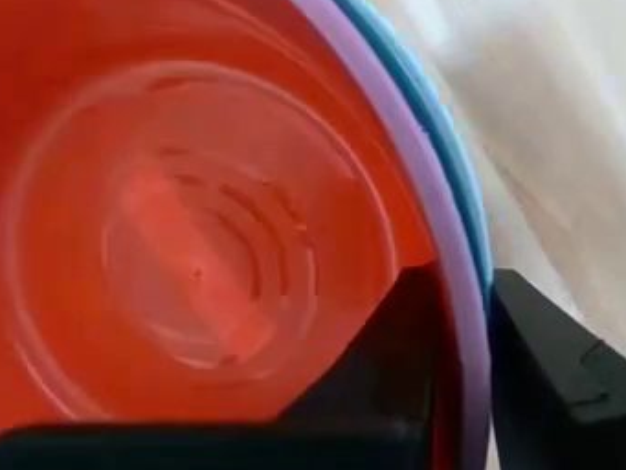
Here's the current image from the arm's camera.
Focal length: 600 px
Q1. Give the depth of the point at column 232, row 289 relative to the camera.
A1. It's roughly 14.5 cm from the lens.

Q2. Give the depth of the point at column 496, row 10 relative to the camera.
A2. Depth: 19.1 cm.

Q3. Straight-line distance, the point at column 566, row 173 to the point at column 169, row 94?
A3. I get 13.1 cm.

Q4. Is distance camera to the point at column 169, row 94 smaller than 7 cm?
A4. no

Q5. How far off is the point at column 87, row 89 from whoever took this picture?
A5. It's 14.1 cm away.

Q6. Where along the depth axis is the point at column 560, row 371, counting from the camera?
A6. It's 6.7 cm away.

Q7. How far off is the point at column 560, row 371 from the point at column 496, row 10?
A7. Somewhere around 15.8 cm.

